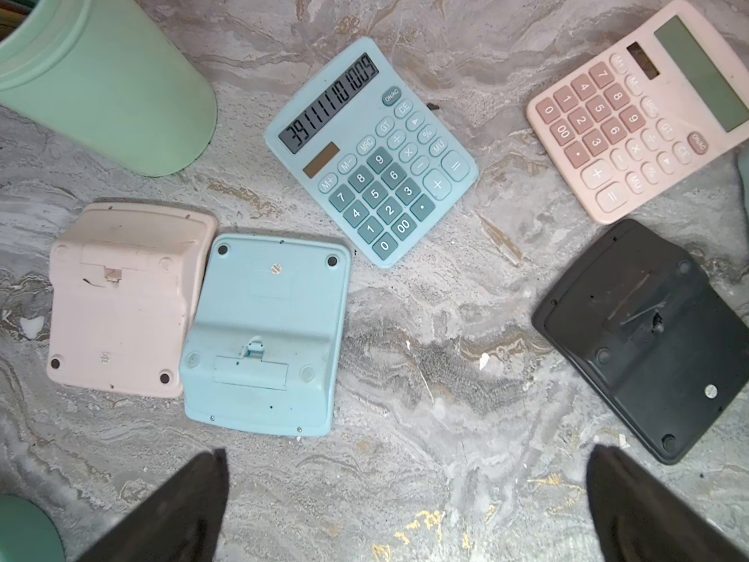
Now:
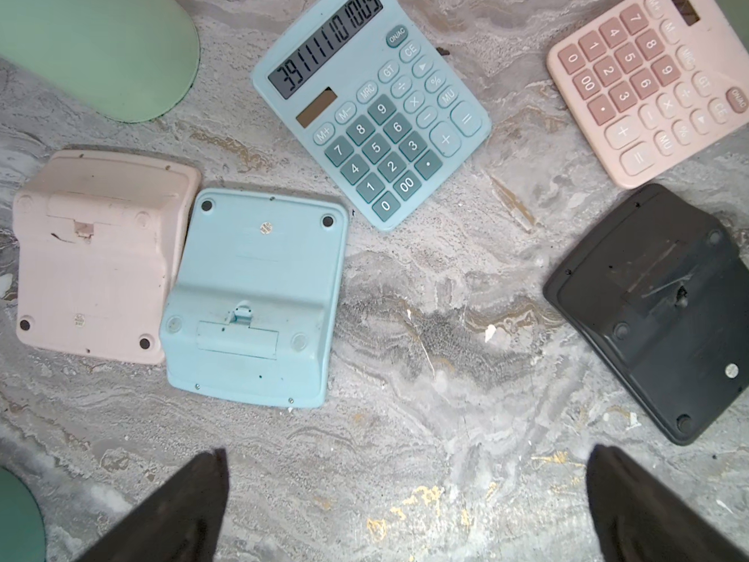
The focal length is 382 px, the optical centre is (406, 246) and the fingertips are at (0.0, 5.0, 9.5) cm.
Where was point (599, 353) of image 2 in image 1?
[586, 378]
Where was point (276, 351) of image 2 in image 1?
[285, 382]
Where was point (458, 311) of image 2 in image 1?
[454, 341]
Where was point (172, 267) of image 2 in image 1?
[191, 306]
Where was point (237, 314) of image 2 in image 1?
[250, 349]
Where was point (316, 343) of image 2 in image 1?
[322, 374]
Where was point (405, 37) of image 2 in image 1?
[399, 97]
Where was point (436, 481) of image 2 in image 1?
[437, 505]
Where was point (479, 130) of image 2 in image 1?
[467, 175]
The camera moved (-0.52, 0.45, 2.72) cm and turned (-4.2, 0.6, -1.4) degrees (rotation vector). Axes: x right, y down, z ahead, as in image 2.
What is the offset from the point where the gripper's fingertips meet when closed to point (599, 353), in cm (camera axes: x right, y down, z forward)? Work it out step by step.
In image 1: (586, 378)
Lens distortion: small
Without the rotation = (586, 378) rotated by (4.2, -0.6, 1.4) degrees = (574, 351)
Shift in x = 574 - 599 = -25 px
Pixels from centre = 574 - 406 = 168 px
Depth = (focal length * move right - pixels from centre * move ahead) / shift = (382 * (-0.52) - 168 * 2.72) / (-25) = (-198.64 - 456.96) / (-25) = -655.6 / (-25) = 26.2 cm
Right of the camera: about 13.3 cm
Down from the camera: about 6.9 cm
Offset = (right, down, depth) - fingertips = (13.3, 6.9, 26.2) - (0.0, 5.0, 9.5) = (13.3, 1.9, 16.7) cm
Between the fingers? no
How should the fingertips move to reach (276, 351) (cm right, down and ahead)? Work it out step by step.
In image 1: (285, 382)
Lens distortion: small
Without the rotation = (285, 382) rotated by (4.2, -0.6, 1.4) degrees = (280, 349)
Shift in x = 280 - 276 = 4 px, too small to triangulate
Estimated depth: about 25.7 cm
Right of the camera: about -8.8 cm
Down from the camera: about 6.6 cm
Offset = (right, down, depth) - fingertips = (-8.8, 6.6, 25.7) - (0.0, 5.0, 9.5) = (-8.8, 1.6, 16.2) cm
Between the fingers? no
